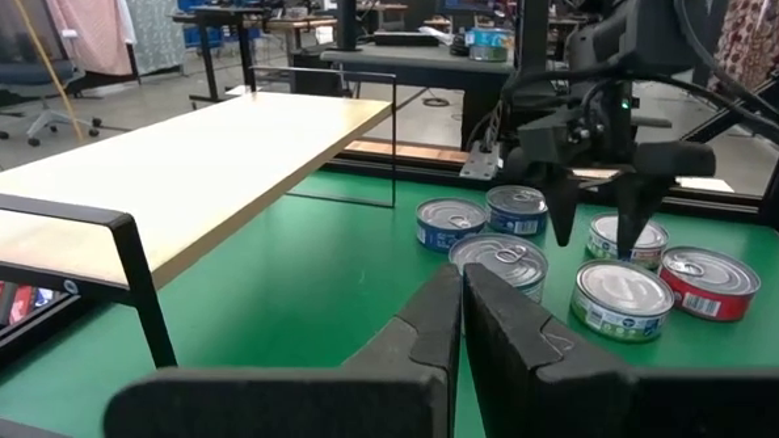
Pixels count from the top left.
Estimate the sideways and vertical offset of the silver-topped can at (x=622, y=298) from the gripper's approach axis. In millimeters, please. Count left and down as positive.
[-166, 150]
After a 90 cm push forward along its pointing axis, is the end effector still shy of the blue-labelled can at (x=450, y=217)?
no
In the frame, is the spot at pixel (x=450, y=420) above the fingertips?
no
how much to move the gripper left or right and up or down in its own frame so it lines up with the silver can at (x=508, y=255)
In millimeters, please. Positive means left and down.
[-64, 115]
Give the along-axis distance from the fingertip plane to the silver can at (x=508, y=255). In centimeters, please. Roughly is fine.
24
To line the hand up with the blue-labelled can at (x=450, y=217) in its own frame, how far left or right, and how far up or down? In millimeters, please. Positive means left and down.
[-21, 132]
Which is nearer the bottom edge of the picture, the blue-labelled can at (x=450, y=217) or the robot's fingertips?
the robot's fingertips
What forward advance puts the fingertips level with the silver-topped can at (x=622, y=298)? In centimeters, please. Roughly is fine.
23
